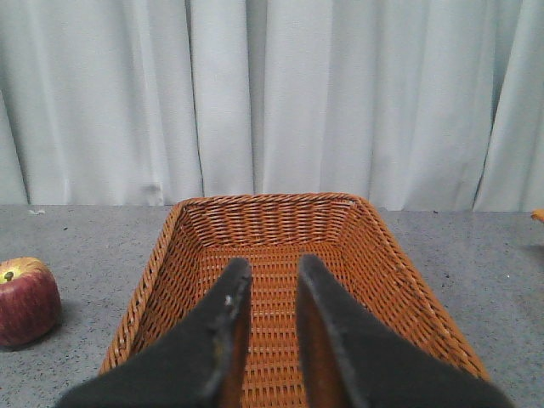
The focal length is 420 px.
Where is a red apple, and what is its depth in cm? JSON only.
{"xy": [29, 292], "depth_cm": 36.1}
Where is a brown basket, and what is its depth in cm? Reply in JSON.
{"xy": [269, 229], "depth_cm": 53.0}
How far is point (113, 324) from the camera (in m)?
0.407
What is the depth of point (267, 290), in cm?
43.9
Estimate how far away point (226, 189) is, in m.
0.658
